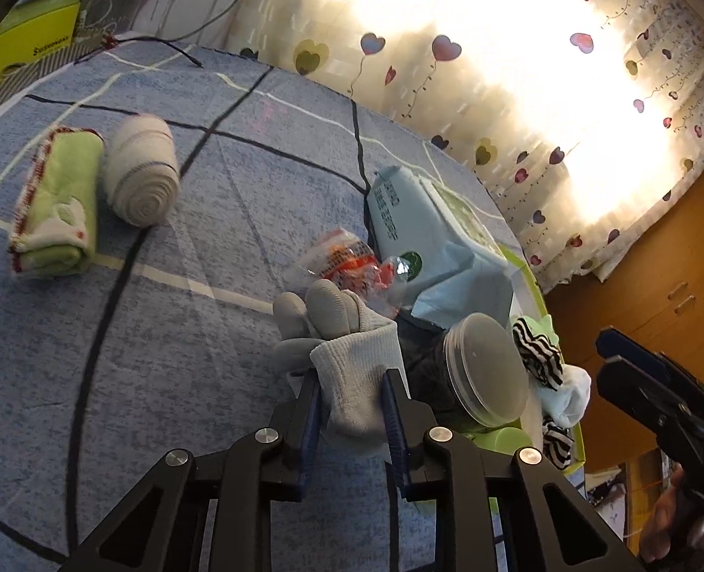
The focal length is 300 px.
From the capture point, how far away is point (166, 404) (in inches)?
4.24

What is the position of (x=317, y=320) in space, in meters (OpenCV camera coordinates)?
(-0.015, 0.015, 0.127)

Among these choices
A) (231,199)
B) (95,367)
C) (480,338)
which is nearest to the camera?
(95,367)

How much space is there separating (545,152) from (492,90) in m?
0.279

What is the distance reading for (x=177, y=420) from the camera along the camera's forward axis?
0.107m

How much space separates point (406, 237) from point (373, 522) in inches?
7.64

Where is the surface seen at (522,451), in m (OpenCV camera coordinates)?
(0.048, 0.046, 0.064)

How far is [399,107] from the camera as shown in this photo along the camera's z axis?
58.8 cm

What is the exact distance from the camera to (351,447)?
11.0cm

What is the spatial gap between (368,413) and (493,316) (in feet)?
0.470

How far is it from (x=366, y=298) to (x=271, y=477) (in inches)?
5.16

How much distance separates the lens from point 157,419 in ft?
0.333

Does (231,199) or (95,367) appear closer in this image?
(95,367)

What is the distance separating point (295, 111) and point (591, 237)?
0.973 m

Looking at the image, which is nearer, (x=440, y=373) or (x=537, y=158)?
(x=440, y=373)

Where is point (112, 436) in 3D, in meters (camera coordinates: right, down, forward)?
(-0.103, 0.063, 0.085)

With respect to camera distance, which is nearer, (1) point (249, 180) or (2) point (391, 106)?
(1) point (249, 180)

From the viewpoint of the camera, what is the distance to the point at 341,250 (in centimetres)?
18.3

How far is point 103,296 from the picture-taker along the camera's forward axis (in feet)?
0.373

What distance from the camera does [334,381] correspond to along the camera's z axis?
0.350 feet

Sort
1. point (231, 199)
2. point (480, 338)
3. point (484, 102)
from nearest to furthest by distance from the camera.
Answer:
point (480, 338) < point (231, 199) < point (484, 102)

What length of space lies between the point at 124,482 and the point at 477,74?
2.514ft

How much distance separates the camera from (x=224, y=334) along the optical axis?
143mm
